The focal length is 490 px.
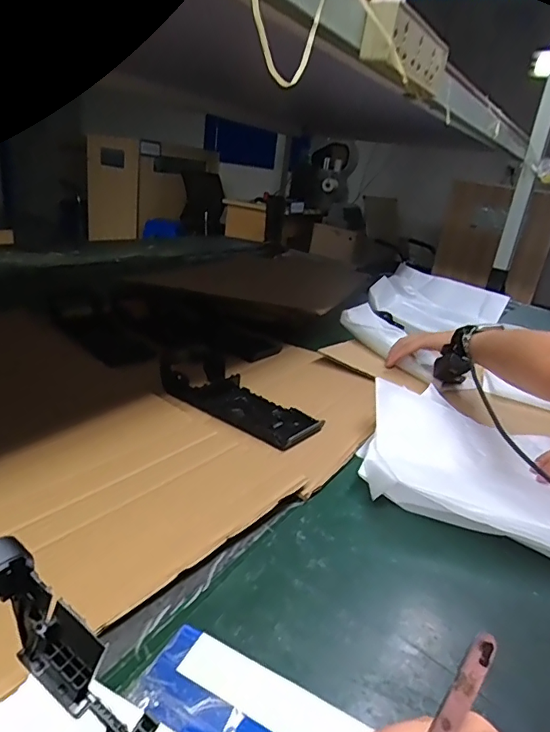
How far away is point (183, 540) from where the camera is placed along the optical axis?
0.39 meters

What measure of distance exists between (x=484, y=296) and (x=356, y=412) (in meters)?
0.64

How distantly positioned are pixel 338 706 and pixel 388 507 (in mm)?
216

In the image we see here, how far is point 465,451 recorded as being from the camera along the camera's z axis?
1.901 ft

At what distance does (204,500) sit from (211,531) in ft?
0.14

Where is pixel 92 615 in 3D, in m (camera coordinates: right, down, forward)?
(-0.115, 0.158, 0.314)

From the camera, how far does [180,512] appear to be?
0.42m

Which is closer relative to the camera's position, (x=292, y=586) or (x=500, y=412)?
(x=292, y=586)

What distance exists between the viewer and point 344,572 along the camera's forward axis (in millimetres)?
395

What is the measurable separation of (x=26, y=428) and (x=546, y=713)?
0.52 meters

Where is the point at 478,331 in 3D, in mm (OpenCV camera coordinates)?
(280, -47, 675)

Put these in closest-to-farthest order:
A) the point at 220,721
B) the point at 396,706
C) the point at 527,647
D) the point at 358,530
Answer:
the point at 220,721
the point at 396,706
the point at 527,647
the point at 358,530

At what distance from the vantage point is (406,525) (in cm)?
46.5

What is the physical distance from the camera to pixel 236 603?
352mm

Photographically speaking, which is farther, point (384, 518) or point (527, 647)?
point (384, 518)

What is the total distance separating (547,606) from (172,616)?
29.9cm

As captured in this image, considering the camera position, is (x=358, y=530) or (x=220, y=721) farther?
(x=358, y=530)

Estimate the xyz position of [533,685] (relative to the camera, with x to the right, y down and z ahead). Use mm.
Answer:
(175, 216, 335)

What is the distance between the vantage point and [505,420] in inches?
31.11

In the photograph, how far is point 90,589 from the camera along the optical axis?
334mm

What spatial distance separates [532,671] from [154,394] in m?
0.45

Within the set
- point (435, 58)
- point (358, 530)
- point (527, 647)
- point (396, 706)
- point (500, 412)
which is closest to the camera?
point (396, 706)

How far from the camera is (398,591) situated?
0.38m
